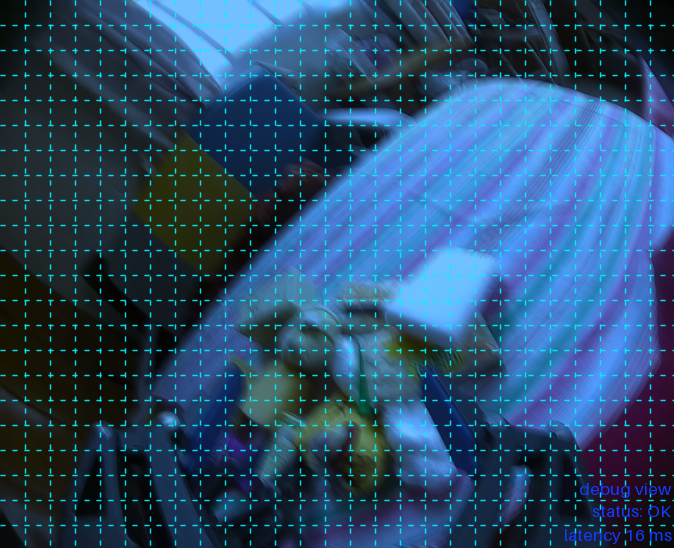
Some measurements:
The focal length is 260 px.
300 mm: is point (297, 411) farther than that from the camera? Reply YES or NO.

NO

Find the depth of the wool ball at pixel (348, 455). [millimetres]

141 mm

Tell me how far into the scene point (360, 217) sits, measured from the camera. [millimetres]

347 mm

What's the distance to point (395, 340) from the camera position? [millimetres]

177 mm

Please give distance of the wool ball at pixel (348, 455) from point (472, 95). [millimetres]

591 mm

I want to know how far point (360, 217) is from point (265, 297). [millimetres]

169 mm

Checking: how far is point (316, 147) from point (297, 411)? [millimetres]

877 mm

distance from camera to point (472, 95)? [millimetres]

336 mm

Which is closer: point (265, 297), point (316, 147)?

point (265, 297)

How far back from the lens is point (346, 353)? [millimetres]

206 mm

